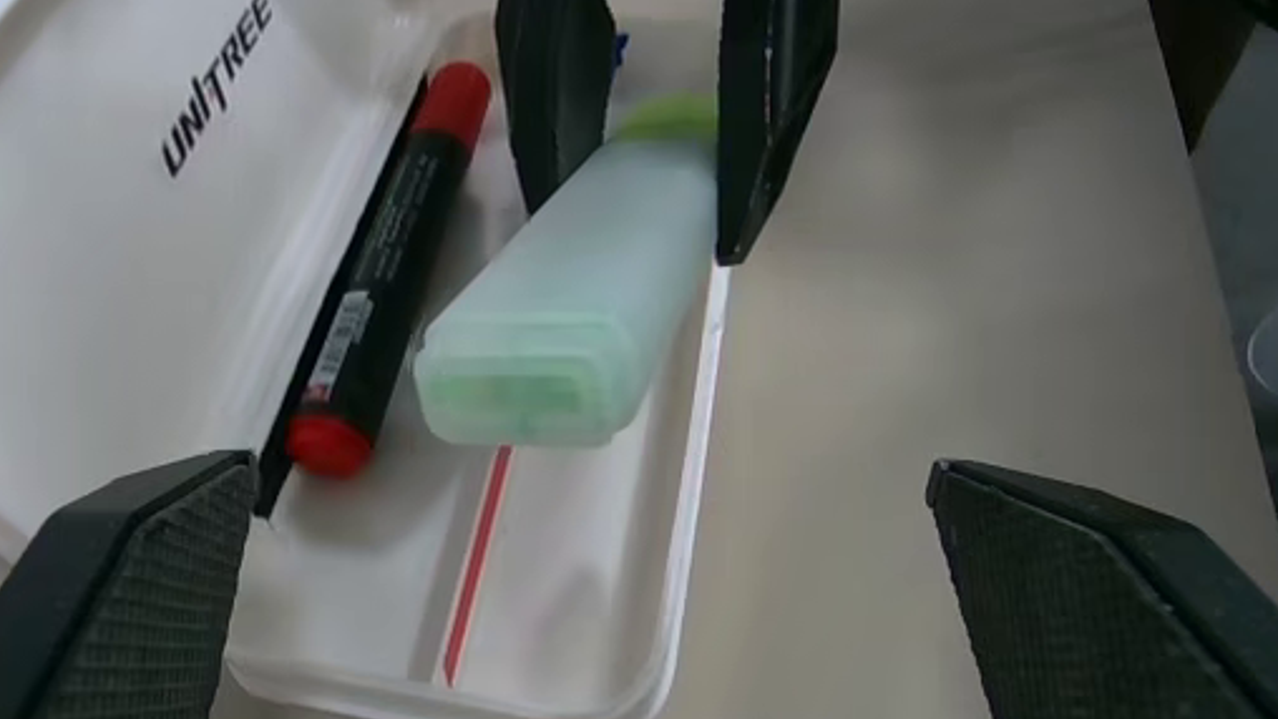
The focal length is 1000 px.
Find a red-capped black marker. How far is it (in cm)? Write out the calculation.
Pixel: (343, 403)
Edges: (357, 255), (427, 282)
Size in the image = √((427 - 357)² + (282 - 255)²) = 75 px
Real size ≈ 1.6 cm
Depth = focal length · real size / size in the image = 1000 · 1.6 / 75 = 21.3 cm
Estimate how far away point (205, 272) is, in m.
0.193
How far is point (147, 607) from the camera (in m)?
0.073
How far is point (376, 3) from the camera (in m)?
0.251
